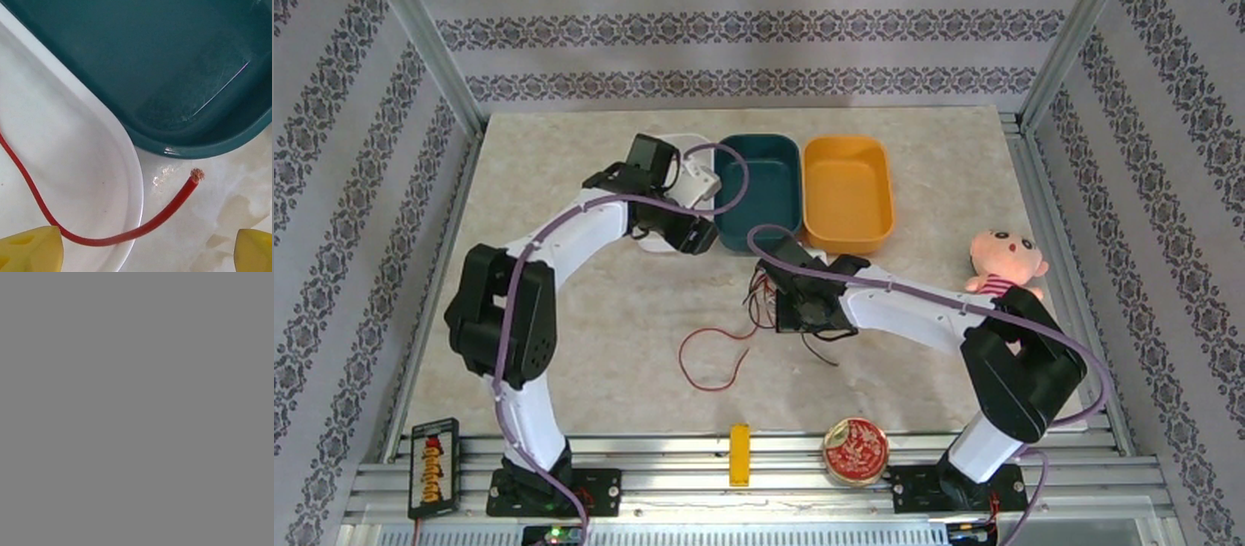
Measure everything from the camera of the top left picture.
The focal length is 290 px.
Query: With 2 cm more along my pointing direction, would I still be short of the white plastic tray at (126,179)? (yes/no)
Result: yes
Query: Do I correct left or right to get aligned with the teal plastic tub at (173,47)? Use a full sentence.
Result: Compared with the jaws, the teal plastic tub at (173,47) is off to the right.
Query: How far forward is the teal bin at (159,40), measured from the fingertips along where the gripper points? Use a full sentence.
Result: In the gripper's forward direction, the gap from the tips to the teal bin at (159,40) measures 13.4 cm.
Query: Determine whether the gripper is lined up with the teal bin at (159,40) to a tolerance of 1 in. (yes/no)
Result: no
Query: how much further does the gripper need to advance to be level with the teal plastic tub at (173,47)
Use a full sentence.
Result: Along the tool axis, the teal plastic tub at (173,47) sits beyond the tool tip by 13.2 cm.
